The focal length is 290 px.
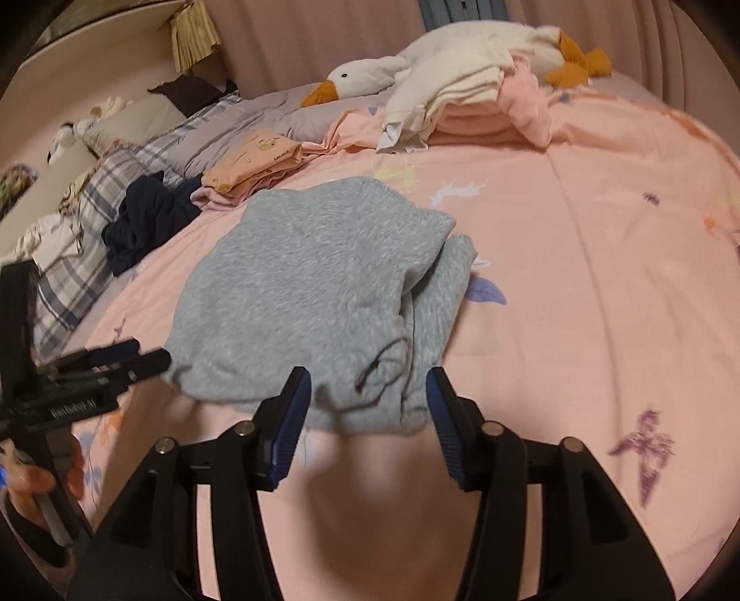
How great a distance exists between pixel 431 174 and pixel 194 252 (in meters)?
0.36

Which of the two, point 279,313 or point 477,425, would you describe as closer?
point 477,425

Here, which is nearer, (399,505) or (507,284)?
(399,505)

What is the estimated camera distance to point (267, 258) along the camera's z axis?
0.748 ft

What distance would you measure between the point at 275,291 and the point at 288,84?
1.41 meters

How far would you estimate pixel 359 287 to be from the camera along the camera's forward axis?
16.5 cm

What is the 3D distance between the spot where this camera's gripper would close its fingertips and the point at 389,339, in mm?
21

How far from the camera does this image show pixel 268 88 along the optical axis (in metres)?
1.08

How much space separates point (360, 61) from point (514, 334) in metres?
0.86

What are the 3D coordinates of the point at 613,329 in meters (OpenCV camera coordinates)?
(0.164, 0.018, 0.140)

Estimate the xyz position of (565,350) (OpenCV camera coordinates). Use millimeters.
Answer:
(121, 30, 146)

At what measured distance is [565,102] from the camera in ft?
1.02

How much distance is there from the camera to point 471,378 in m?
0.15

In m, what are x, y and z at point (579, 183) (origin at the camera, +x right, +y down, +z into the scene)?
(0.248, -0.142, 0.250)

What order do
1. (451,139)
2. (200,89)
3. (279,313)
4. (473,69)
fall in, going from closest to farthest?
(279,313) → (473,69) → (451,139) → (200,89)

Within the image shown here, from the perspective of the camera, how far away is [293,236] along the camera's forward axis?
24.3 cm

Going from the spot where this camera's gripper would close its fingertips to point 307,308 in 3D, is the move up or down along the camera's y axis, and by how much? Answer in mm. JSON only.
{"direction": "up", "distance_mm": 33}

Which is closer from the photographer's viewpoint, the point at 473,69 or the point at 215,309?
the point at 215,309

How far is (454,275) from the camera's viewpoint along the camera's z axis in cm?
16.5

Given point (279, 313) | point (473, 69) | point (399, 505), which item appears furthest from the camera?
point (473, 69)

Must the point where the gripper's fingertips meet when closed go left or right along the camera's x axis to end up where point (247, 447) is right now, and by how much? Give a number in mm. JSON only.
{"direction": "left", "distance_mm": 35}

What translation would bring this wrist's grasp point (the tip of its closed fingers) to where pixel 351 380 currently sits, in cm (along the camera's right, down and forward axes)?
(-1.0, -0.2, -0.5)

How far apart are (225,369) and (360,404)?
10.1cm

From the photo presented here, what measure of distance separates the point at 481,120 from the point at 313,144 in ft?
1.05

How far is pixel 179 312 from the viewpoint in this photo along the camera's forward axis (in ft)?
0.68

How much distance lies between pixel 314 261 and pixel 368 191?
7.4cm

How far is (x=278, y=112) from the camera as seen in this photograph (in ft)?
2.59
